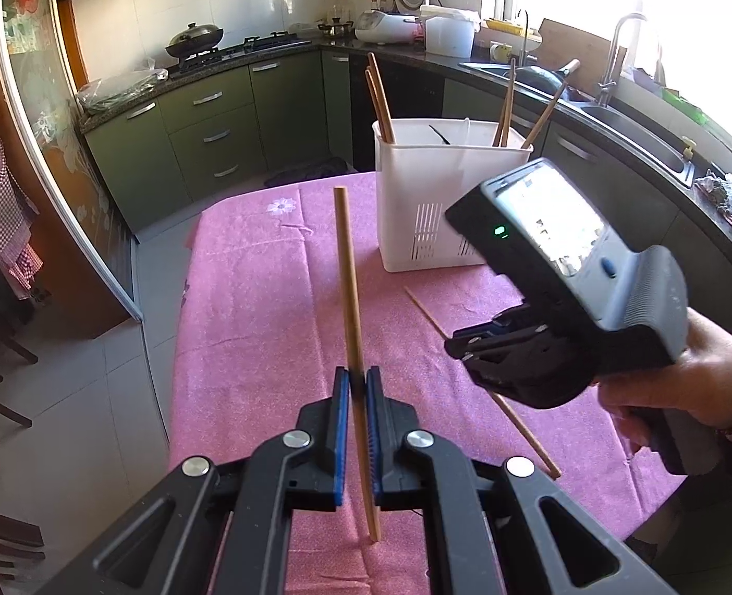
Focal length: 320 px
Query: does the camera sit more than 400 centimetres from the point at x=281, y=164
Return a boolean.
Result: false
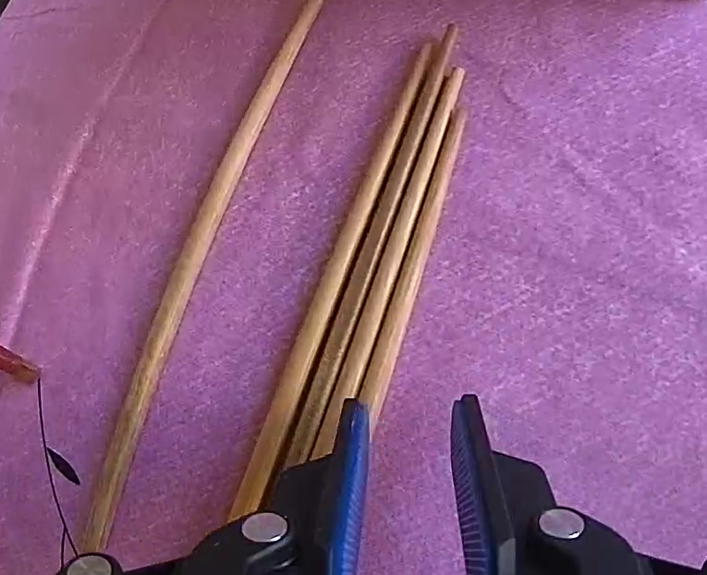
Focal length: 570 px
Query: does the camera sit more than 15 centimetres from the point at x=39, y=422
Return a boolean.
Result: true
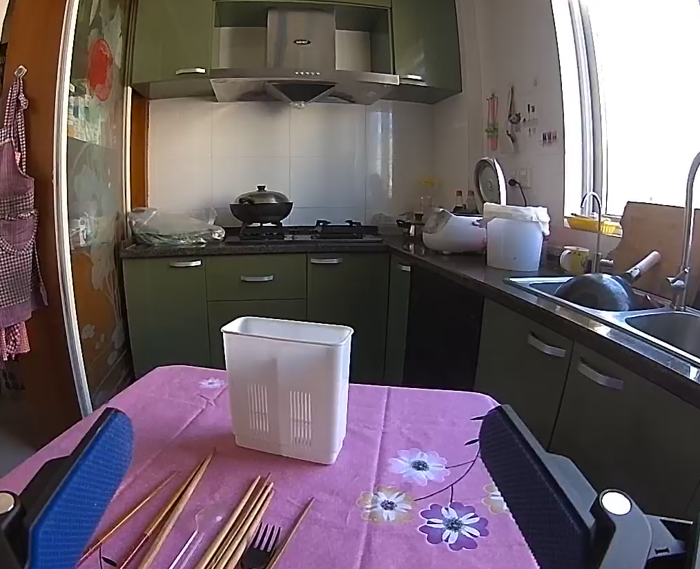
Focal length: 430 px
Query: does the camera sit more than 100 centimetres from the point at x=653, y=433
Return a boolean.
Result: false
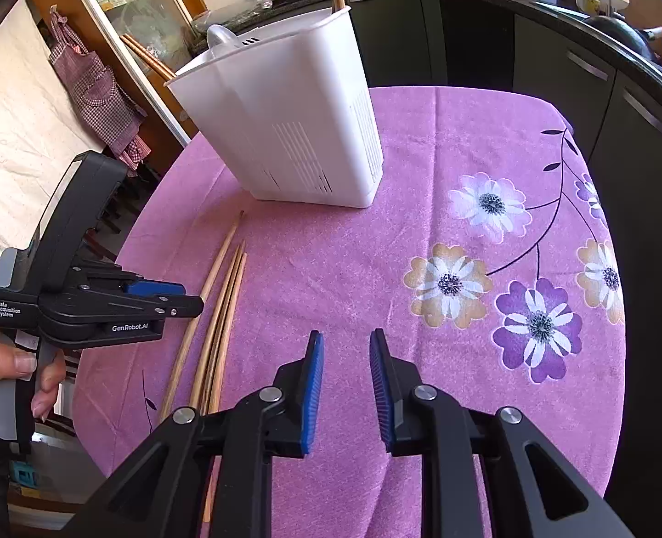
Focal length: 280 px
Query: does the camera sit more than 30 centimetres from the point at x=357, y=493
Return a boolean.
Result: false
